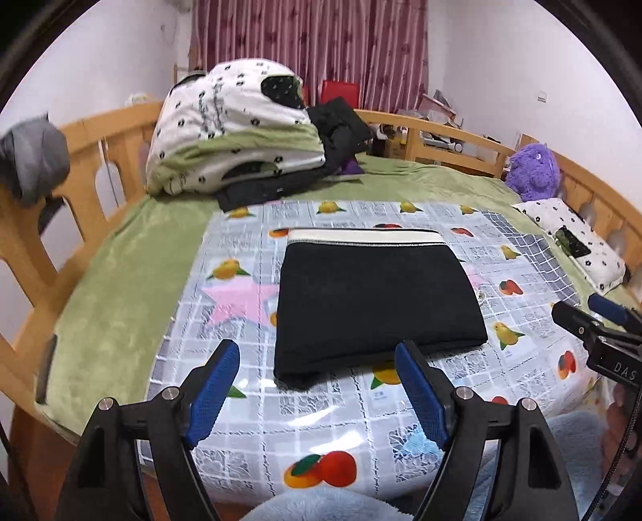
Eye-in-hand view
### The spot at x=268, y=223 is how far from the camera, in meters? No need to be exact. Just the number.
0.60

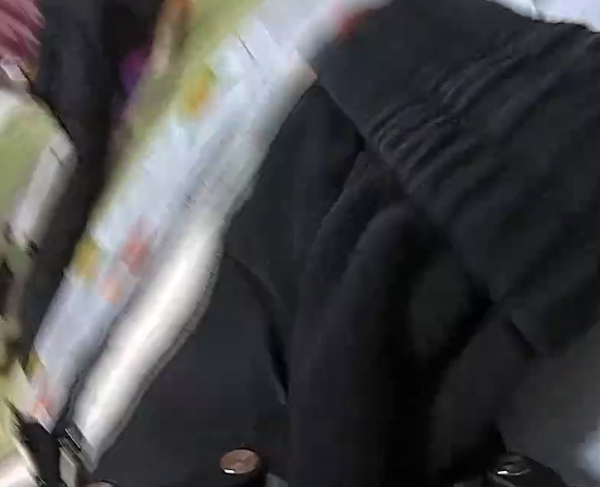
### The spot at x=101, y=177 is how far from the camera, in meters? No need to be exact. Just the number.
0.67

